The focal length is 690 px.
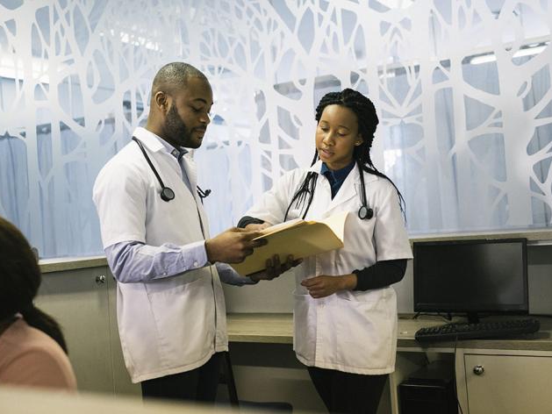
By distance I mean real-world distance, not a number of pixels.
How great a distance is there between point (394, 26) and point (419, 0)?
0.16 meters

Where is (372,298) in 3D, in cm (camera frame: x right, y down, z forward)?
(29, 28, 210)

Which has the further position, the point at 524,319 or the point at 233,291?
the point at 233,291

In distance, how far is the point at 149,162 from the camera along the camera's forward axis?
192 cm

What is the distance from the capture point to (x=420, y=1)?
10.5 ft

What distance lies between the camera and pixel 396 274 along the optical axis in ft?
6.95

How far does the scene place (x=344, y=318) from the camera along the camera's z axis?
83.0 inches

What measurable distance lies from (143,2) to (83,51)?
1.54ft

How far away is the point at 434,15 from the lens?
3.19 metres

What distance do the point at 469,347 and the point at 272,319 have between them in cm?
105

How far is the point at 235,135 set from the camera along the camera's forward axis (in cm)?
363

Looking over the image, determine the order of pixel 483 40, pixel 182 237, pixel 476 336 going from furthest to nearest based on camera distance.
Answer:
pixel 483 40 > pixel 476 336 > pixel 182 237

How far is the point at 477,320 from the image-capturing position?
2848 mm

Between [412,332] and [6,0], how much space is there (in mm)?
2393

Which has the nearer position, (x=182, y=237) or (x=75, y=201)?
(x=182, y=237)

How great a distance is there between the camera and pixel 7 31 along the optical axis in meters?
3.26

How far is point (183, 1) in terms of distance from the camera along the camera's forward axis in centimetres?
376

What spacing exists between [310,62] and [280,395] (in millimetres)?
1665

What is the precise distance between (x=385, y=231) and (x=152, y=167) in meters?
0.74

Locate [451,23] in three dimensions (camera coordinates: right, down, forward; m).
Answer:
(0.79, -0.83, 3.16)

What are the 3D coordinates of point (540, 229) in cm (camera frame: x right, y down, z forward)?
(111, 9, 297)

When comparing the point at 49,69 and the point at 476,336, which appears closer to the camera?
the point at 476,336

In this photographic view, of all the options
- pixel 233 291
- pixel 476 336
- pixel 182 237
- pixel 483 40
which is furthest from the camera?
pixel 233 291
